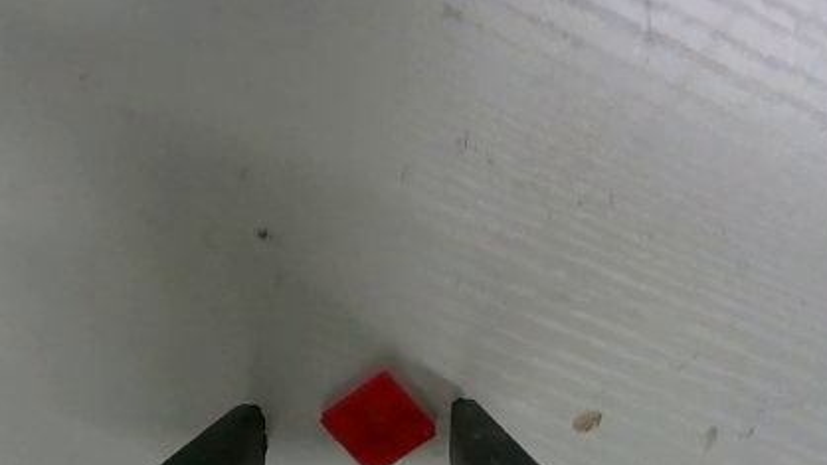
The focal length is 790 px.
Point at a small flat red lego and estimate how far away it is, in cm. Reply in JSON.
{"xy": [376, 418], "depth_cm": 15.1}
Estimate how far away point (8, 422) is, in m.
0.154
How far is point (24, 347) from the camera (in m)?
0.148
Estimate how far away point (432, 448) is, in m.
0.154
